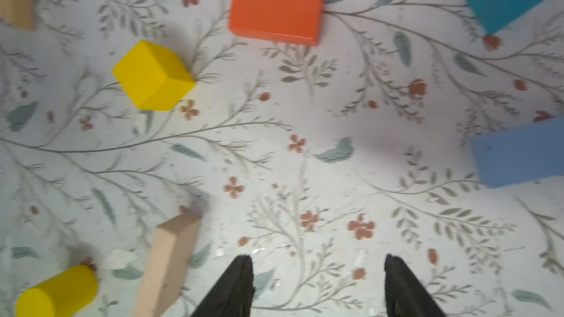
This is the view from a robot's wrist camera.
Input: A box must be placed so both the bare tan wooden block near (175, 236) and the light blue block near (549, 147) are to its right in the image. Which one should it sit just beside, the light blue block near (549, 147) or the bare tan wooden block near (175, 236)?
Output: the bare tan wooden block
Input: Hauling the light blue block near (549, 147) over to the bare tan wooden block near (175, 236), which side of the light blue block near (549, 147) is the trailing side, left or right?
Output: right
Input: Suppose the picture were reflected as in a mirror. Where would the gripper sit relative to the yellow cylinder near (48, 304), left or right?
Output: left
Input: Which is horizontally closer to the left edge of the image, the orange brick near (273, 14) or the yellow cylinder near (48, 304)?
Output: the yellow cylinder
